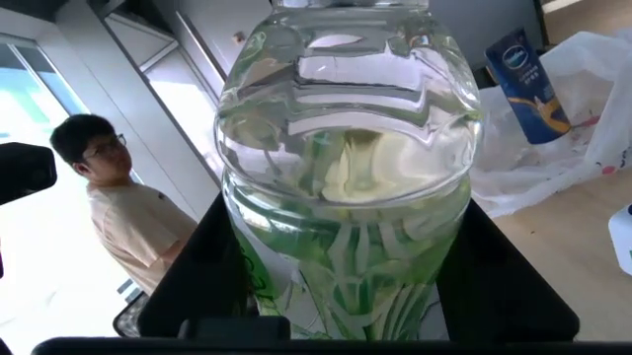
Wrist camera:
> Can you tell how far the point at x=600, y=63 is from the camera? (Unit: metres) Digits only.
0.456
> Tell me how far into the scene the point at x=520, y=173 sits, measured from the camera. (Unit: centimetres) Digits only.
45.7
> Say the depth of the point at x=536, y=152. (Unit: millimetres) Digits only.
507
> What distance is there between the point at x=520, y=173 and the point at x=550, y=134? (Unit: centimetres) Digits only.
8.3
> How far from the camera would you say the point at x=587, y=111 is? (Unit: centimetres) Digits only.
48.9
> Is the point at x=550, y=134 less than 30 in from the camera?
Yep
